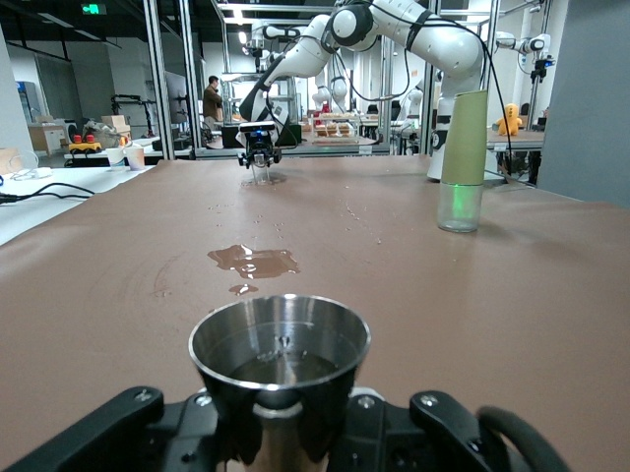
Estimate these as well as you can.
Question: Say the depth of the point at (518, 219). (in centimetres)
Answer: 73.6

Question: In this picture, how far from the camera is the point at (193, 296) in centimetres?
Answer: 44.9

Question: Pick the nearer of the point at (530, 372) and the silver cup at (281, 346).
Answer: silver cup at (281, 346)

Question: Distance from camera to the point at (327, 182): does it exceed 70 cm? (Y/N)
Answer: Y

